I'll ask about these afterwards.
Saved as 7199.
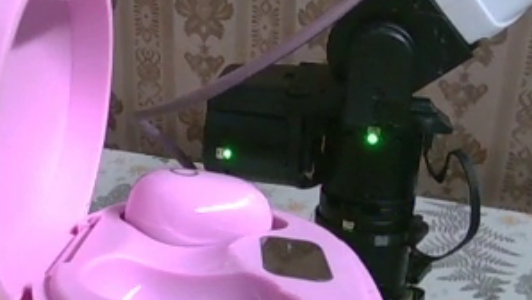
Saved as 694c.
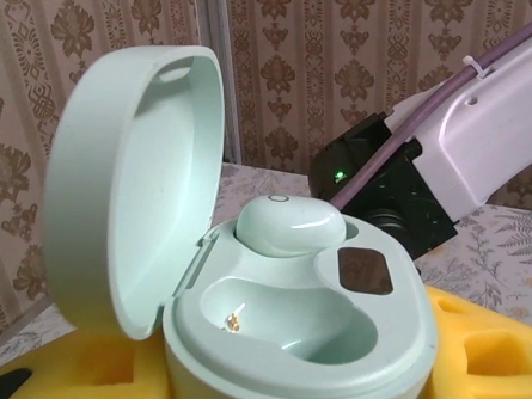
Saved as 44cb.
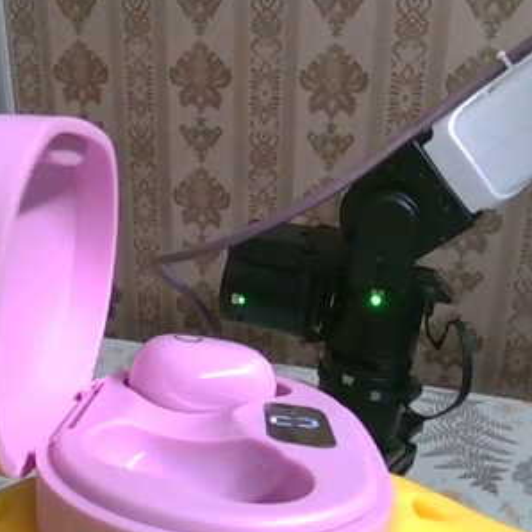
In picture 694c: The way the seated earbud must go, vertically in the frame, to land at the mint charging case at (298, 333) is down.
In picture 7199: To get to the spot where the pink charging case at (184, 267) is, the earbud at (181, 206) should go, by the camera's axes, 0.1 centimeters right, 0.7 centimeters down and 0.8 centimeters back.
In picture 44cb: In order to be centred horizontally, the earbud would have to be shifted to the right.
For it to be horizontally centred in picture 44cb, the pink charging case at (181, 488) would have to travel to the right.
